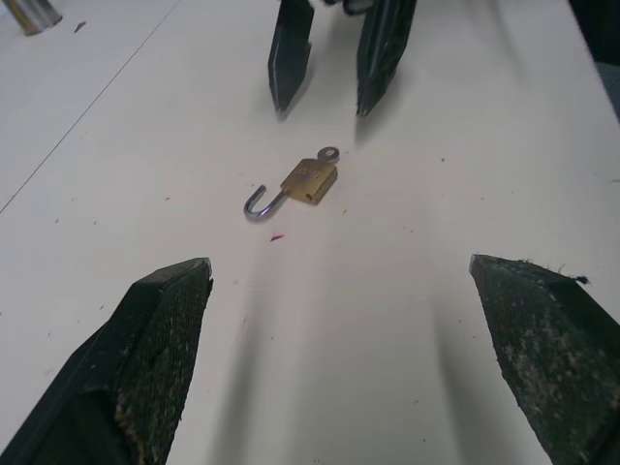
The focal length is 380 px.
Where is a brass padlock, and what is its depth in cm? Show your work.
Position in the image: (313, 176)
Endpoints: (248, 219), (334, 166)
Size in pixels = √((334 − 248)² + (219 − 166)²) = 101 px
Actual size ≈ 5.4 cm
Distance from the camera = focal length × actual size / size in pixels = 380 × 5.4 / 101 = 20.3 cm
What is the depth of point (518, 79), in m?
0.22
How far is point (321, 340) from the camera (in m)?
0.16
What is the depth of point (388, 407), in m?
0.14
